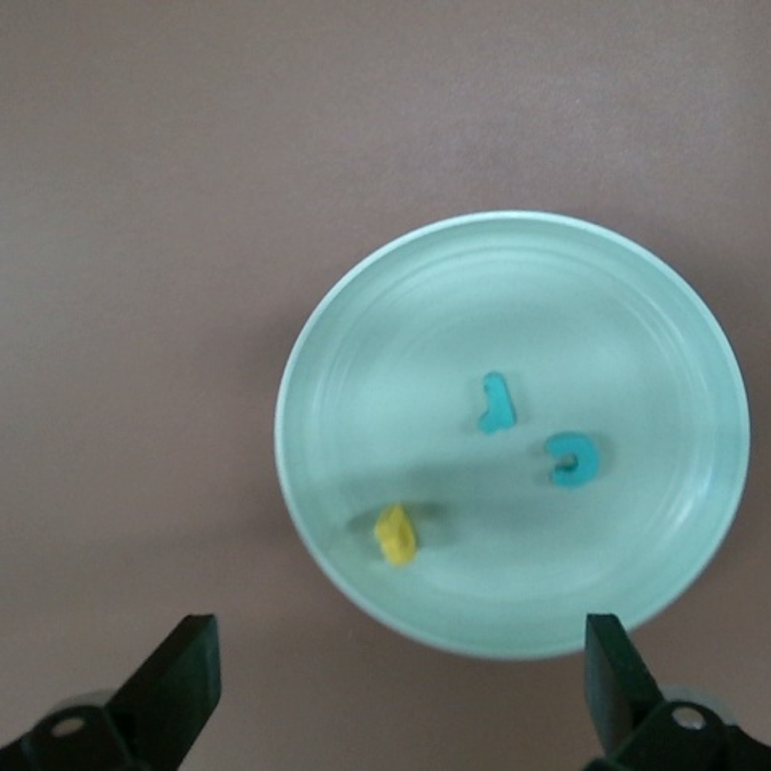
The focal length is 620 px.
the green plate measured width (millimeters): 194
